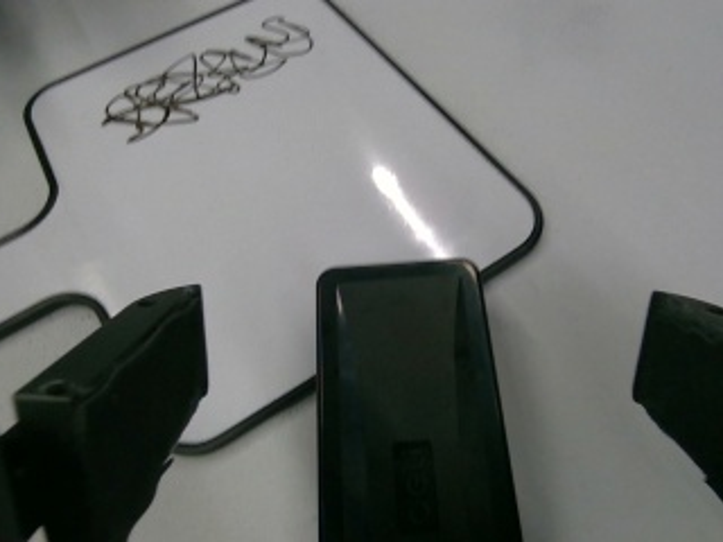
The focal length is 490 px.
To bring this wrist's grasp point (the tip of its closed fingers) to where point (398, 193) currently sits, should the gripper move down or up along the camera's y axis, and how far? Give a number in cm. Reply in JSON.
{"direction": "up", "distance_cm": 3.8}

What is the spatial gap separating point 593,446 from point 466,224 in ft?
0.283

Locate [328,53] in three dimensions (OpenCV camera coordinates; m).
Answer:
(-0.016, -0.107, 0.239)

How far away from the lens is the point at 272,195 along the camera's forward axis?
201mm

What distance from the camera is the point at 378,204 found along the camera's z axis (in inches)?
7.65

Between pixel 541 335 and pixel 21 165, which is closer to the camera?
pixel 541 335

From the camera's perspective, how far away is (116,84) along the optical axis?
244 mm

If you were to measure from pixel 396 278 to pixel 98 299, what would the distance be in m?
0.117

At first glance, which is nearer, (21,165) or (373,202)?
(373,202)

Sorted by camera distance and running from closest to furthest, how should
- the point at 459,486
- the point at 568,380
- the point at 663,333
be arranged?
the point at 663,333 → the point at 459,486 → the point at 568,380

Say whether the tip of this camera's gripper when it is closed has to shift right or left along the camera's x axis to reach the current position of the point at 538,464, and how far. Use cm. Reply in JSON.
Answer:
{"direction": "right", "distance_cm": 4.3}

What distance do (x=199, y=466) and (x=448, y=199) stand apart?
0.129 m

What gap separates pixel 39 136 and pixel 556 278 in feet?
0.781

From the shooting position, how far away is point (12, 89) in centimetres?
25.4

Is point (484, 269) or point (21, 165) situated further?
point (21, 165)

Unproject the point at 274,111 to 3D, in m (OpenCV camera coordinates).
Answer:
(-0.039, -0.072, 0.224)

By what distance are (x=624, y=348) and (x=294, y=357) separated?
111 mm

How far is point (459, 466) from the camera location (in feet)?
0.401

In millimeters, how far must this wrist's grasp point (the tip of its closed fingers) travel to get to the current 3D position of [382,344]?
30

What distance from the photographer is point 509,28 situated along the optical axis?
0.791 feet

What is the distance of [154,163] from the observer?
21.6 cm

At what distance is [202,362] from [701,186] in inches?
7.75

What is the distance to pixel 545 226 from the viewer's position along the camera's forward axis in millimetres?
186

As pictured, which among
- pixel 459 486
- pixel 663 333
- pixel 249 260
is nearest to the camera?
pixel 663 333

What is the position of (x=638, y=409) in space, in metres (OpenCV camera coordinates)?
(0.087, 0.044, 0.153)

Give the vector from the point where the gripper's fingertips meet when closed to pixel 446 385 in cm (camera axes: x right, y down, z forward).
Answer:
(1.2, 2.4, 1.9)

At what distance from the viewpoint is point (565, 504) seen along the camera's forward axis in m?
0.142
